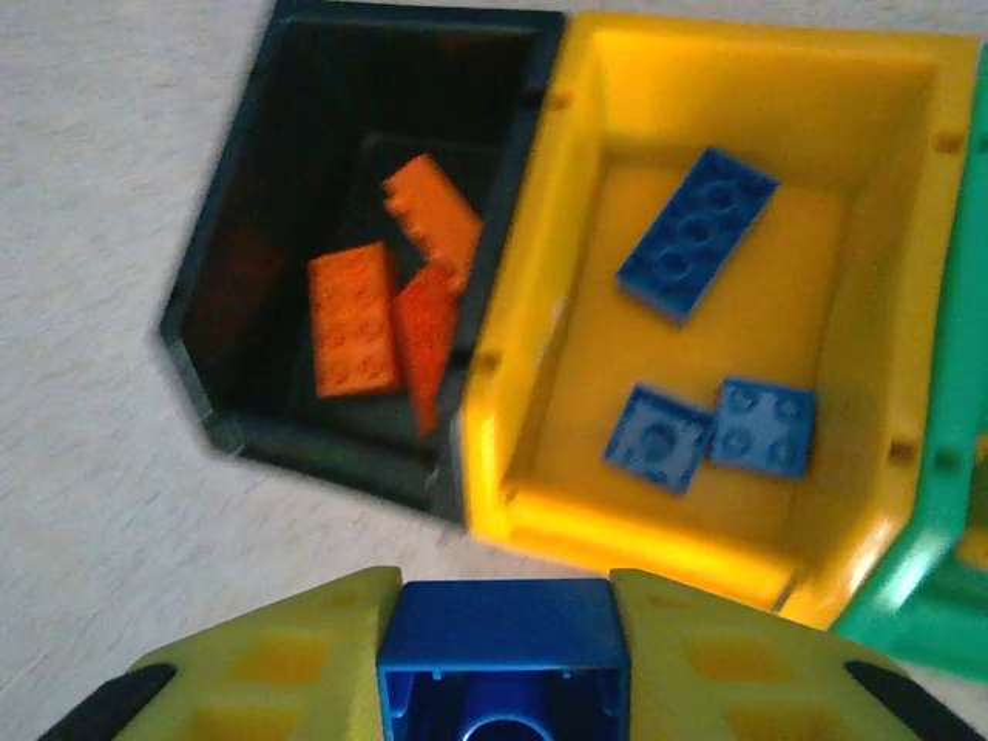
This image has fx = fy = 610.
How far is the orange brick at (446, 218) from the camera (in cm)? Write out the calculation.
Real span ≈ 2.7 cm
Edge pixels: (415, 243), (466, 203)
Span in the image = √((466 - 415)² + (243 - 203)²) = 65 px
Distance from the camera = focal length · real span / span in the image = 610 · 2.7 / 65 = 25.3 cm
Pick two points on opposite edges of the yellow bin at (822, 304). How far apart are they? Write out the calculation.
Real span ≈ 11.9 cm
Edge pixels: (500, 274), (931, 338)
Span in the image = √((931 - 500)² + (338 - 274)²) = 436 px
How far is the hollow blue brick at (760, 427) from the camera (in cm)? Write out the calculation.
Real span ≈ 3.2 cm
Edge pixels: (717, 420), (811, 436)
Span in the image = √((811 - 717)² + (436 - 420)²) = 95 px
Distance from the camera = focal length · real span / span in the image = 610 · 3.2 / 95 = 20.5 cm
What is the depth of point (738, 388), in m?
0.22
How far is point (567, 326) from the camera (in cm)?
25.0
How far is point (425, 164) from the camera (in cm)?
25.3
